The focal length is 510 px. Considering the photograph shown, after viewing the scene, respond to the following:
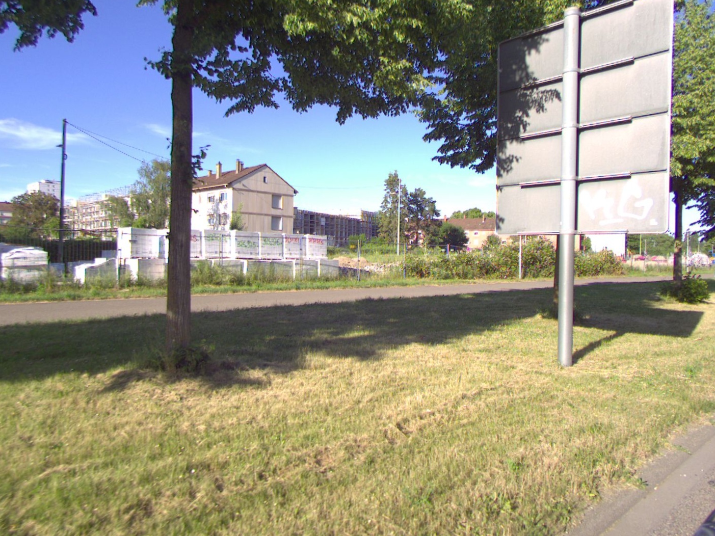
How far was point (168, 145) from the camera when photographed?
572cm

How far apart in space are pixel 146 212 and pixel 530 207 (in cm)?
5617

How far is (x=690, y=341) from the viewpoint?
30.7ft

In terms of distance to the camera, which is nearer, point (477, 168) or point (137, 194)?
point (477, 168)

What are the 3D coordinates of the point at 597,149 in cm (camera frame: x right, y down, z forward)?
(334, -160, 724)

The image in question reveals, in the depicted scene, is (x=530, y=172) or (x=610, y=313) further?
(x=610, y=313)

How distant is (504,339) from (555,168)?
307cm

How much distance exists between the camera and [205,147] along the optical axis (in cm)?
581

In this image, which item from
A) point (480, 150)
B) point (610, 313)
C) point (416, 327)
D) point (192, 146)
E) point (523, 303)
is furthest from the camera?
point (523, 303)

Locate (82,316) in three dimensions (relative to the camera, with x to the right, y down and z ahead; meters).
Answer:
(-5.52, 0.93, 9.87)

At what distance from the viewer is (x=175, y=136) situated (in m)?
5.76

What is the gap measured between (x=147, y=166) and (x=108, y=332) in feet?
171

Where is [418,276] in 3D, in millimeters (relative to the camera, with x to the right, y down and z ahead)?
(3005, 422, 25360)

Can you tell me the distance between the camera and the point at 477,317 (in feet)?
41.4

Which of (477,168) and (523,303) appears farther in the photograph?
(523,303)

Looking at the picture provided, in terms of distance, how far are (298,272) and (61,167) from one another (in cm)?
1715

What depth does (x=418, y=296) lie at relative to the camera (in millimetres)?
16539

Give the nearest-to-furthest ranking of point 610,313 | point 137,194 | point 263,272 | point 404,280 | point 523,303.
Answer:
point 610,313
point 523,303
point 263,272
point 404,280
point 137,194

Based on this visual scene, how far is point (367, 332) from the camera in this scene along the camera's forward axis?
9769 millimetres

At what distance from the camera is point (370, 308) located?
520 inches

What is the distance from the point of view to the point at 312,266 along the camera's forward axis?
21.4 m

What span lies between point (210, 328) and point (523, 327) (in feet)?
21.3

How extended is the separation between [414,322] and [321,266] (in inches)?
431
